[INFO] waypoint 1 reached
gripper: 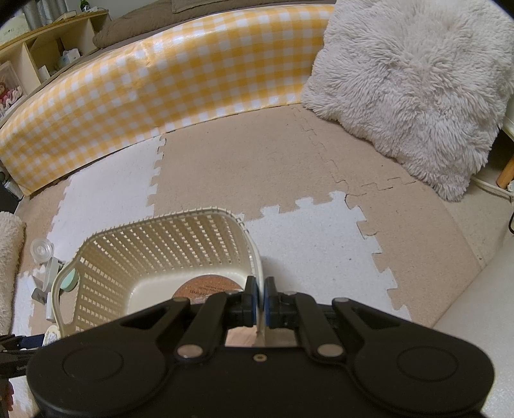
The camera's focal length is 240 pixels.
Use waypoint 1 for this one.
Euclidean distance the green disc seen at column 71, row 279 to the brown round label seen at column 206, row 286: 23.8 centimetres
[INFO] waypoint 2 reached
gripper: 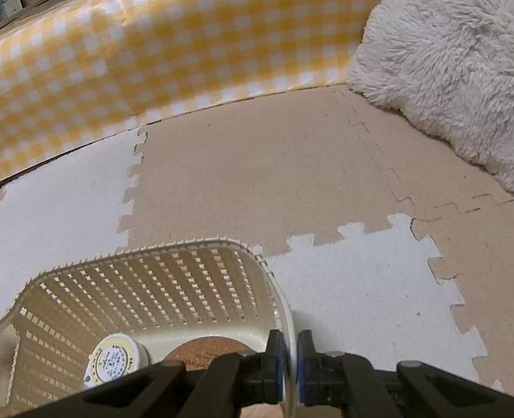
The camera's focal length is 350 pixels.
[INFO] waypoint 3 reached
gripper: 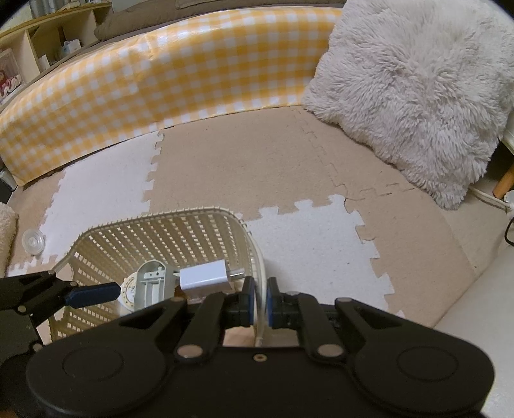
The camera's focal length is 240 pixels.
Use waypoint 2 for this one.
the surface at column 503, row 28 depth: 23.4 centimetres
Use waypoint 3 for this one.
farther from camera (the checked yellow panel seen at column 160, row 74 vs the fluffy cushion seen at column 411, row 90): the checked yellow panel
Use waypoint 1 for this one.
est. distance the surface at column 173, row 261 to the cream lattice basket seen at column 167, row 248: 2.7 centimetres
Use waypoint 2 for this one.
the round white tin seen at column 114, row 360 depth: 23.8 centimetres
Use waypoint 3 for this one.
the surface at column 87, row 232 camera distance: 19.6 centimetres
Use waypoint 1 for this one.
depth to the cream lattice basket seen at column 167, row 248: 22.7 centimetres
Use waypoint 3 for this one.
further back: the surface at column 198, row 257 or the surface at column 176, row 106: the surface at column 176, row 106
